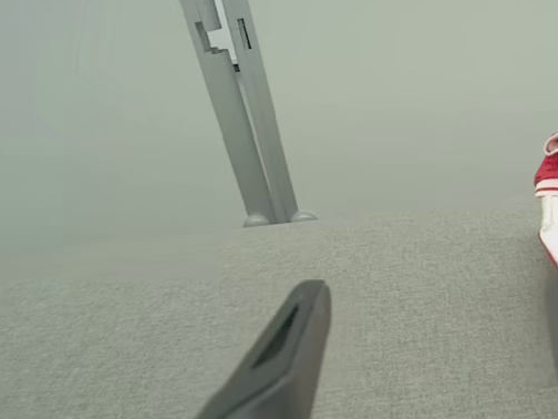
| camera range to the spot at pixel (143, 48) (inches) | 29.6 |
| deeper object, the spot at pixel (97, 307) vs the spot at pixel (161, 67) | spot at pixel (161, 67) |
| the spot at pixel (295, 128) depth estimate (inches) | 29.6 |
